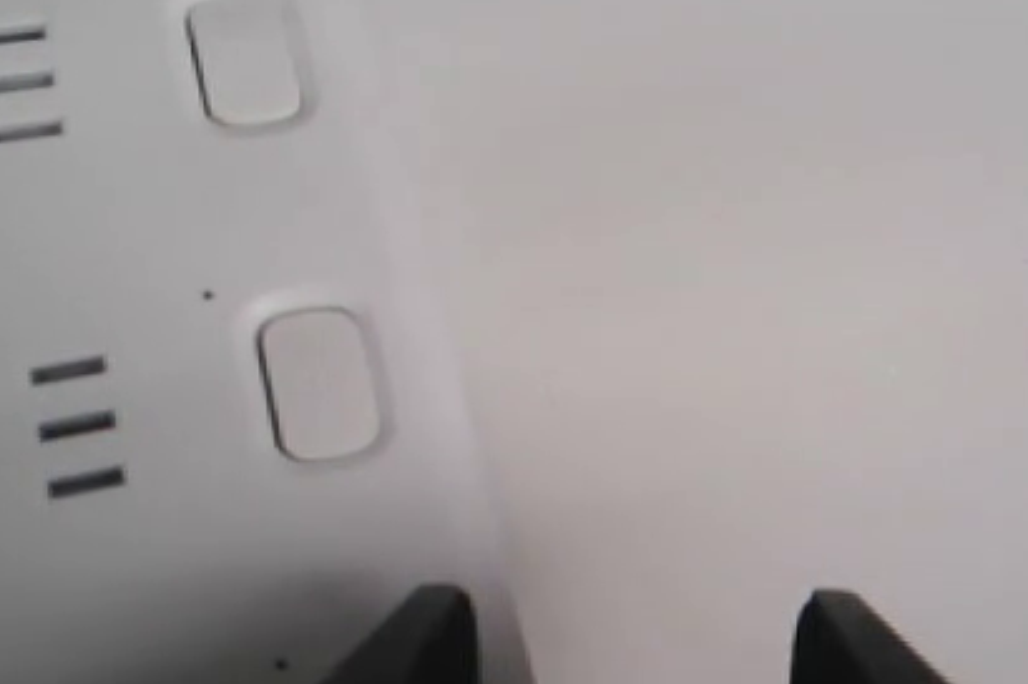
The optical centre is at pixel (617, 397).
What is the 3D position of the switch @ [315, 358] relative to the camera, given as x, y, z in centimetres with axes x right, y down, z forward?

[-3.5, -0.4, 14.2]

